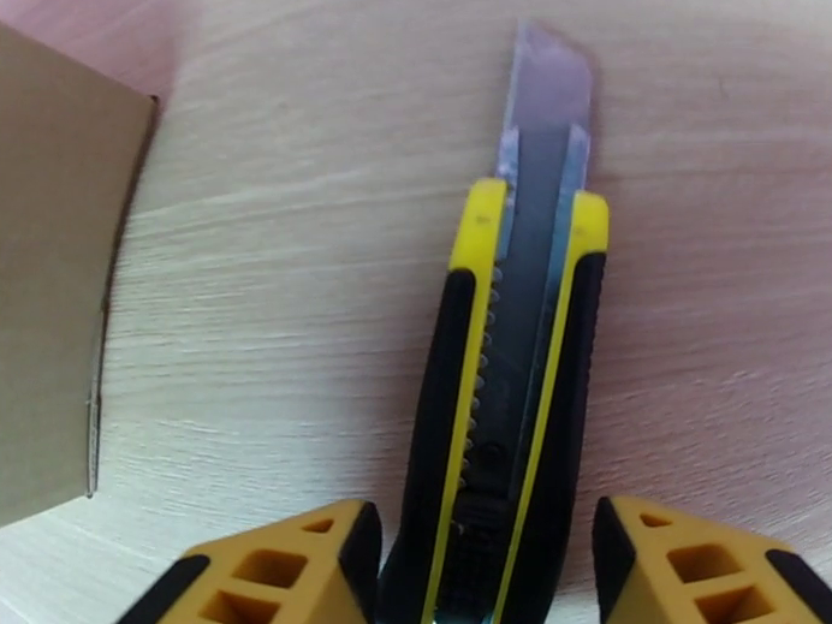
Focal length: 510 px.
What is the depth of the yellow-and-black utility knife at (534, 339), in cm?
9.4
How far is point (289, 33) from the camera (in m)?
0.121
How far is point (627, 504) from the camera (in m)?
0.081
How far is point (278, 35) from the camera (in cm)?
12.1
